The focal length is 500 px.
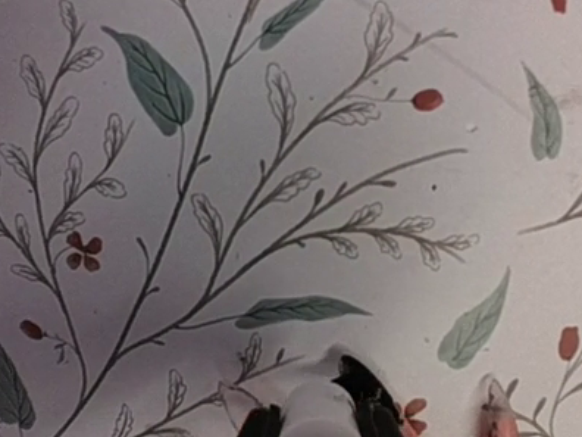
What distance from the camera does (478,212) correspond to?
0.126m

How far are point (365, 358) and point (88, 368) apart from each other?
8.1 cm

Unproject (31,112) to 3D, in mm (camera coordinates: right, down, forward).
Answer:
(-73, -28, 126)

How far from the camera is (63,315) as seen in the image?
5.36 inches

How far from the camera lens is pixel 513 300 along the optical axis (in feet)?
0.427

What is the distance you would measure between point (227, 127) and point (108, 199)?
3.8cm

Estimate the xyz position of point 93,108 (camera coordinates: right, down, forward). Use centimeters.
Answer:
(-5.3, -2.9, 12.6)

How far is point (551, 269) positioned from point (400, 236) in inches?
1.82

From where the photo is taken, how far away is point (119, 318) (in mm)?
135

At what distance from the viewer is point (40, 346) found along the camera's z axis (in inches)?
5.45

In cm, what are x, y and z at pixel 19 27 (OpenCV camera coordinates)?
(-7.9, -5.3, 12.2)

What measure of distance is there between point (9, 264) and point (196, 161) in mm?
67

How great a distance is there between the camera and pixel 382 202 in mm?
127

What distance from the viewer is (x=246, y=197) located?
0.420 ft

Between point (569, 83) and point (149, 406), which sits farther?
point (149, 406)

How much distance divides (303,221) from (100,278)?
0.059 meters

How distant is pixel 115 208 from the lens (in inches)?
5.11

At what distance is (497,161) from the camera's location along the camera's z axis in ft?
0.406
